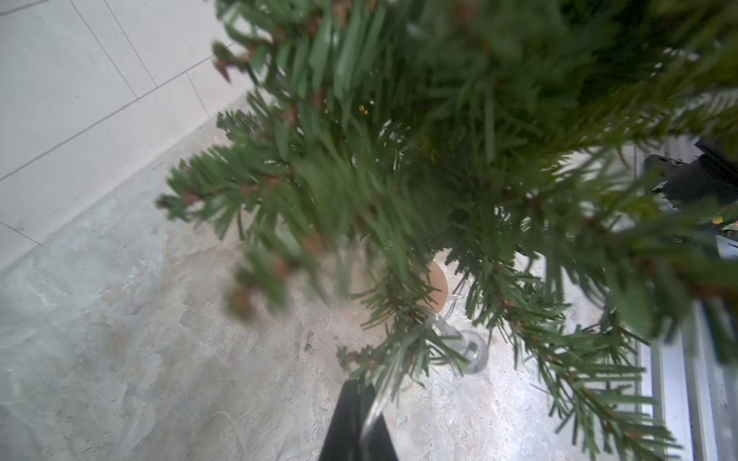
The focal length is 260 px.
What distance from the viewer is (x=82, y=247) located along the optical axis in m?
0.355

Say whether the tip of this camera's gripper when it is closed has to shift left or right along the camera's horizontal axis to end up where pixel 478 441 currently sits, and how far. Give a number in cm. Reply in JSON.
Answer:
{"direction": "right", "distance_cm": 11.2}

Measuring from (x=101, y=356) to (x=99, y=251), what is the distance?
14.5 cm

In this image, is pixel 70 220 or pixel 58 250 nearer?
pixel 58 250

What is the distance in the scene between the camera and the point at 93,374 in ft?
0.895

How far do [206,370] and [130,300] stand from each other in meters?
0.139

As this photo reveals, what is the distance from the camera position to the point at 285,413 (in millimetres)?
253

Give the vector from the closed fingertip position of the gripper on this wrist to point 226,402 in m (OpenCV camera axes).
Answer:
(-0.132, 0.100, 0.164)

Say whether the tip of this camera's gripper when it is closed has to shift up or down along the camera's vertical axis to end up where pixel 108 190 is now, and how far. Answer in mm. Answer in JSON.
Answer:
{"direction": "up", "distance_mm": 129}

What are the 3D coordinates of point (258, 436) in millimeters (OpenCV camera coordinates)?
(-95, 173, 243)

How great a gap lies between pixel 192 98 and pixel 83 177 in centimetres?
21.8

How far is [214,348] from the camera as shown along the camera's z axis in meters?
0.286

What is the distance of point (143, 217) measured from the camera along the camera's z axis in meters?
0.381

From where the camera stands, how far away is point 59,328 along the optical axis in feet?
0.979

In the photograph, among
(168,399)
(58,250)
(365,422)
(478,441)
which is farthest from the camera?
(58,250)

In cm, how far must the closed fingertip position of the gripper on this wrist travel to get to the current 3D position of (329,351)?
19.9

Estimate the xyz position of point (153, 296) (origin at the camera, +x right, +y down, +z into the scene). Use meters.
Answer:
(-0.253, 0.062, 0.318)

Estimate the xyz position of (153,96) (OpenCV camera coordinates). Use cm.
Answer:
(-35.0, -23.4, 43.9)

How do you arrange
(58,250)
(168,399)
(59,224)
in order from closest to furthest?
(168,399)
(58,250)
(59,224)

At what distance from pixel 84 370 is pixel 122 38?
42.7 centimetres

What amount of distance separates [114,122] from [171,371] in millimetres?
388

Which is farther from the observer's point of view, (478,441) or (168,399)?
(168,399)

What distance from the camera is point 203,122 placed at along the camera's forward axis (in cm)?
52.4

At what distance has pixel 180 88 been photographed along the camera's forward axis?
0.469m

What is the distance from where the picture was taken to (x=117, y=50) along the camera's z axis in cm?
37.9

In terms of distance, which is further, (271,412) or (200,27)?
(200,27)

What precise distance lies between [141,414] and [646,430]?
369 mm
